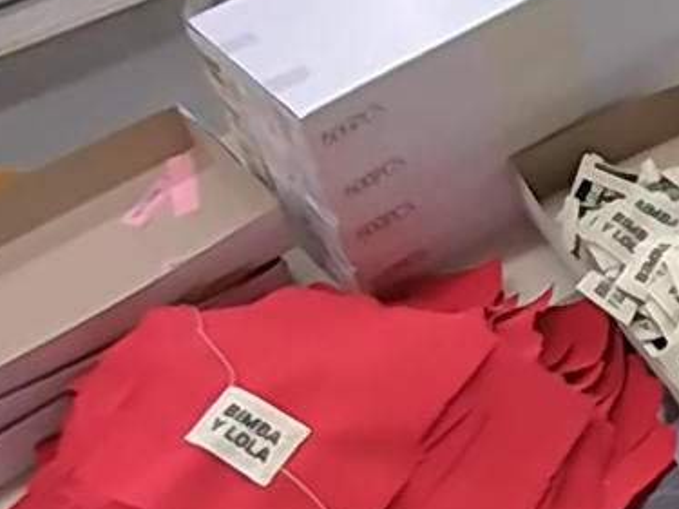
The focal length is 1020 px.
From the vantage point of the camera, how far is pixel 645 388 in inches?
21.29

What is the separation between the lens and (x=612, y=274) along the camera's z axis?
22.84 inches

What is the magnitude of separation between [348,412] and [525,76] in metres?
0.242

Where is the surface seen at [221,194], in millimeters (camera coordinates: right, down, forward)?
(-77, -41, 750)

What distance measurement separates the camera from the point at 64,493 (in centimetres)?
59.3

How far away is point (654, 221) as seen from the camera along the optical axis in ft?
1.973

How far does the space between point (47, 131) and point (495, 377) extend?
0.751m

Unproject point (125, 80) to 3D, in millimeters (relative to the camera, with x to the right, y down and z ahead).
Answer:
(-215, -181, 1156)

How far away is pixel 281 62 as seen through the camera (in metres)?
0.640

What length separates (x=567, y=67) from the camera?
24.18 inches

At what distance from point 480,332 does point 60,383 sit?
0.253 meters

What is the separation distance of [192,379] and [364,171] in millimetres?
167

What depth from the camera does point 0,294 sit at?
728mm

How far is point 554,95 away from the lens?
2.074 feet

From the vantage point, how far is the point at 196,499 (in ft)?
1.562

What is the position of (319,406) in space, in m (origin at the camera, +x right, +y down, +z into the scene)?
(-0.007, 0.074, 0.500)

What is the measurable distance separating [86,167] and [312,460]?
36.2 cm
